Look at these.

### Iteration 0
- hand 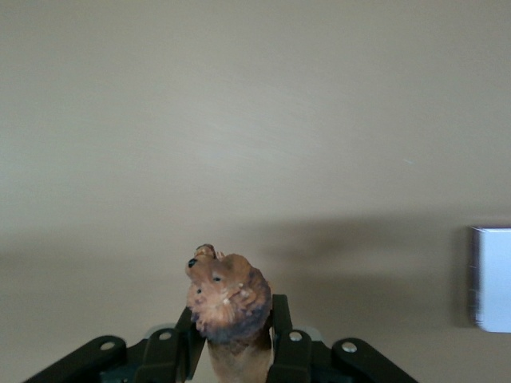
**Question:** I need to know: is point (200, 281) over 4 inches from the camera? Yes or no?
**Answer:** yes

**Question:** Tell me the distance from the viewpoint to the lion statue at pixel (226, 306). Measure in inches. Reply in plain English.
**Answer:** 4.7 inches or so.

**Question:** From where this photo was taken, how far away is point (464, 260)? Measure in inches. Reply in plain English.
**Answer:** 10.1 inches.

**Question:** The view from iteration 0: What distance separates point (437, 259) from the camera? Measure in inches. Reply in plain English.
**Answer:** Looks like 10.2 inches.

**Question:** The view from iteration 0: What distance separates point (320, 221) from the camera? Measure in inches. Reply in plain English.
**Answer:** Somewhere near 10.6 inches.


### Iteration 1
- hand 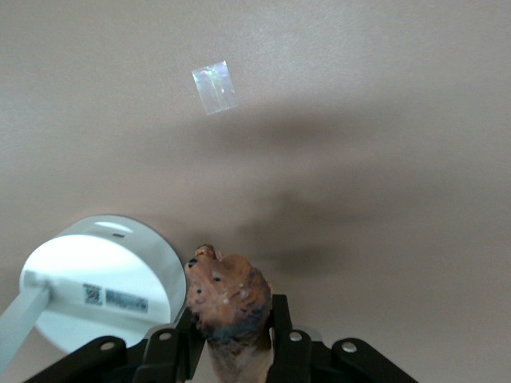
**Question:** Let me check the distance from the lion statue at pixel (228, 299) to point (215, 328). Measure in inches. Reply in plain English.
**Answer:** Around 0.5 inches, point to point.

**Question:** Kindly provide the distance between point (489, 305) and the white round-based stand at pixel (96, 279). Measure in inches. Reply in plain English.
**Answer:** About 11.9 inches, straight-line.

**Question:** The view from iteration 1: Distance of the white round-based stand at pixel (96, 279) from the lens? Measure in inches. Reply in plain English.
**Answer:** Somewhere near 8.9 inches.

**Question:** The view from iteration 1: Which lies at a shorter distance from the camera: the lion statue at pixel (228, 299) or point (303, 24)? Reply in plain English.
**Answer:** The lion statue at pixel (228, 299) is closer.

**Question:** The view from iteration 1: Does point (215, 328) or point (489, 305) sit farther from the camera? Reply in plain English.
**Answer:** Point (489, 305) is further.

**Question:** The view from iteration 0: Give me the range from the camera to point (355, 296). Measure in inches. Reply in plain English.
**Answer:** I'd estimate 10.6 inches.

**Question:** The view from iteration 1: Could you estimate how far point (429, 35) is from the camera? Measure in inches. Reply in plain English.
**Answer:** The depth is 7.2 inches.

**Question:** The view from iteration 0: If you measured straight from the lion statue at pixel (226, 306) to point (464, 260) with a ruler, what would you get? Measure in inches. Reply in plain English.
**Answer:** I'd say 9.1 inches.

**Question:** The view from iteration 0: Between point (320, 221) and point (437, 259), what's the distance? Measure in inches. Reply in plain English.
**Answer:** Roughly 4.0 inches.

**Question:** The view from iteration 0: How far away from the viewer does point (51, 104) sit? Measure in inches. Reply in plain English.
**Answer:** Point (51, 104) sits about 11.4 inches away.

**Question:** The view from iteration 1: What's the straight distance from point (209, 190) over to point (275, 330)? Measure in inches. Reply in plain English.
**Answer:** roughly 5.0 inches

